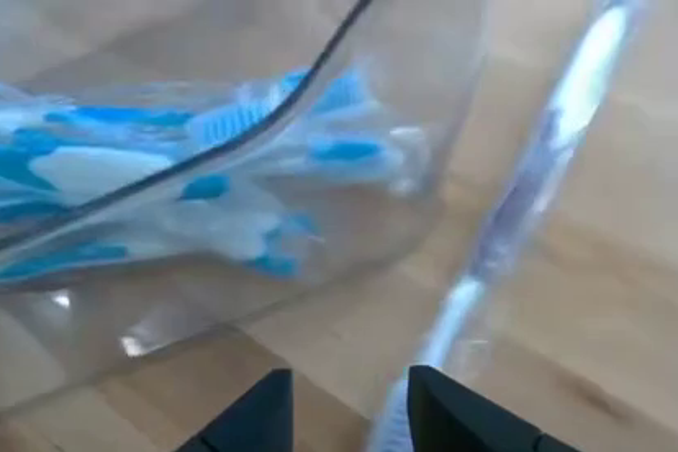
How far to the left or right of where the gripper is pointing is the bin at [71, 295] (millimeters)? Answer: 91 mm to the left
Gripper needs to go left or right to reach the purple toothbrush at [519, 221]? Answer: right
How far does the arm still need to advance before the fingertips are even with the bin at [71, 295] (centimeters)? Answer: 7.2 cm
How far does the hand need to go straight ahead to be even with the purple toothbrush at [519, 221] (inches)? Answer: 2.5 in
